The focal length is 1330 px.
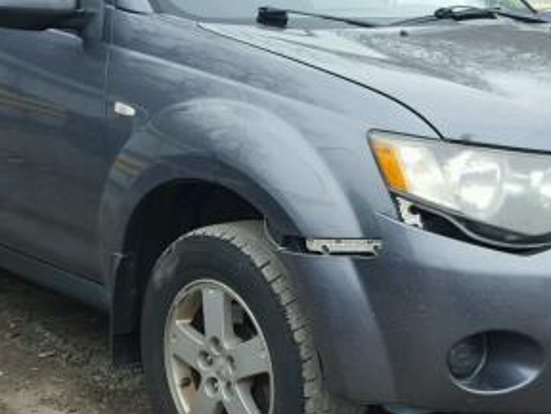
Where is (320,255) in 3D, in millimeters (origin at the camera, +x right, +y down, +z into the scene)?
(108, 117, 3174)

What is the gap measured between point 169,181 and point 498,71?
3.06 feet

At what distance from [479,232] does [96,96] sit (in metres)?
1.40

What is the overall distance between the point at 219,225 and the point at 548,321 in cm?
96

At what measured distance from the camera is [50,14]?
3.91m

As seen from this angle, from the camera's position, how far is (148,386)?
150 inches

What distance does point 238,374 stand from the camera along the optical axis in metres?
3.47

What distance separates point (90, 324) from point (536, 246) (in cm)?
259

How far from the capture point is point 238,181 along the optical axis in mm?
3388

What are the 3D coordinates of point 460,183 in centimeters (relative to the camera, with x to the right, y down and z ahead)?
(43, -6, 309)

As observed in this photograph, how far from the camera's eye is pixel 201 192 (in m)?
3.77

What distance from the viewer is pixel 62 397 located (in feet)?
14.8

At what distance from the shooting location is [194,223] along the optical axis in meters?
3.89

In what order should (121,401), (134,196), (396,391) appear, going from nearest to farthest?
(396,391)
(134,196)
(121,401)

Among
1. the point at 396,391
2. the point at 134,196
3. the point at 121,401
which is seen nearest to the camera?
the point at 396,391

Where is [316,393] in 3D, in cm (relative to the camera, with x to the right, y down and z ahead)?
(10, 46, 327)

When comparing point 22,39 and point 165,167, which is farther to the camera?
point 22,39

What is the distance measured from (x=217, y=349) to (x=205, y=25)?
93 centimetres

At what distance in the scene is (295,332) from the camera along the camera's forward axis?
10.7 ft

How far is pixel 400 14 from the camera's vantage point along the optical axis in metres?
4.22

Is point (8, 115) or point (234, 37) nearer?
point (234, 37)

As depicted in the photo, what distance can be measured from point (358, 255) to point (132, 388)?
1670 mm
